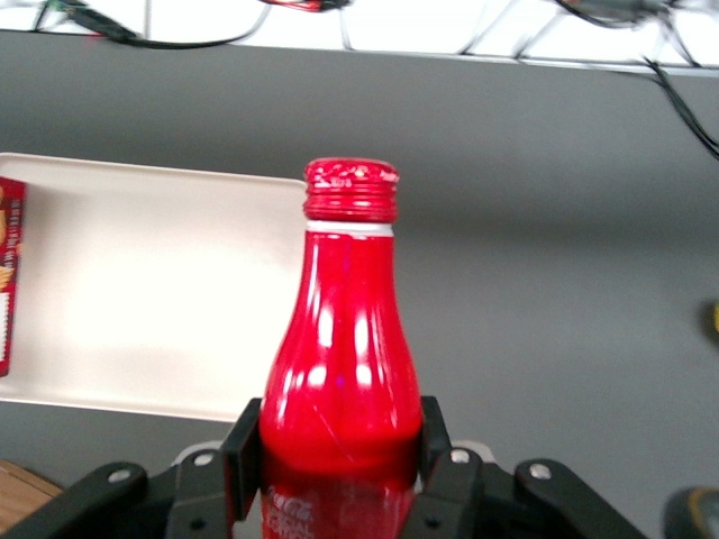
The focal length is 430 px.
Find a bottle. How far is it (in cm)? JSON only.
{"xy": [340, 414], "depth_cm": 11.6}
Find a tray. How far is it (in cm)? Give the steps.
Pixel: (158, 281)
Opposite edges: (131, 411), (154, 167)
Size in pixels = sqrt((154 - 131)^2 + (411 - 167)^2) = 245 px
Physical size ≈ 27.0 cm
Depth = focal length * physical size / size in pixels = 430 * 27.0 / 245 = 47.4 cm
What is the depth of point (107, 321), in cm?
47.4
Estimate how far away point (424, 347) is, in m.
0.480
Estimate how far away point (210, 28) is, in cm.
47.8
